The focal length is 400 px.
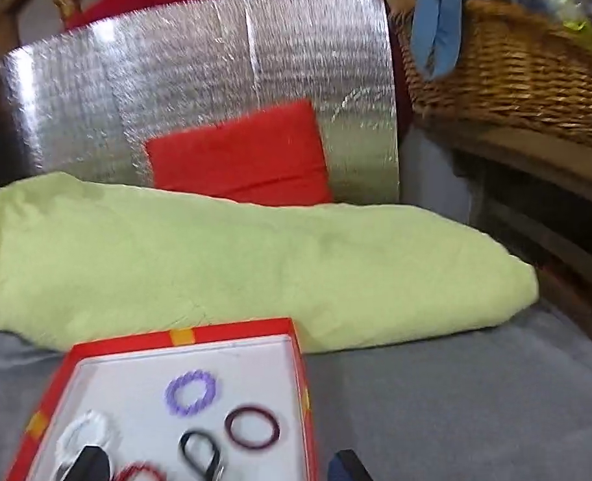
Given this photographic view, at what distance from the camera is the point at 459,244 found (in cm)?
46.3

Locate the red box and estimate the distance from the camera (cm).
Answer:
(309, 474), 26.1 cm

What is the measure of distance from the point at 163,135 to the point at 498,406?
0.904 meters

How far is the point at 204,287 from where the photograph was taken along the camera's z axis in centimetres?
42.9

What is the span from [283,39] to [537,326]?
799 millimetres

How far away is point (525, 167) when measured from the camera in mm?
580

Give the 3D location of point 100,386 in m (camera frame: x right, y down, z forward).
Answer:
(-0.211, 0.154, 0.375)

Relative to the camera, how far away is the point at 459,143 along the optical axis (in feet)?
2.588

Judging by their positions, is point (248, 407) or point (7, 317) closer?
point (248, 407)

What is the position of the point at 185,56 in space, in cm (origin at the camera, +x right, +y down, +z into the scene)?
(-23.9, -46.6, 88.5)

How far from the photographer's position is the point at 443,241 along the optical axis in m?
0.470

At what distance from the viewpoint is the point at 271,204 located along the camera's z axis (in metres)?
0.892

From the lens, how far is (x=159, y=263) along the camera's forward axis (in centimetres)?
42.6

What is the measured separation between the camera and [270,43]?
0.895 m

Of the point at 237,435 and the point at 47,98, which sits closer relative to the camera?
the point at 237,435

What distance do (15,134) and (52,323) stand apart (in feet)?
2.566

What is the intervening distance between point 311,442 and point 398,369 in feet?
0.552

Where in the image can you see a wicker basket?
(506, 68)

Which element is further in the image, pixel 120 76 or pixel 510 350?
pixel 120 76
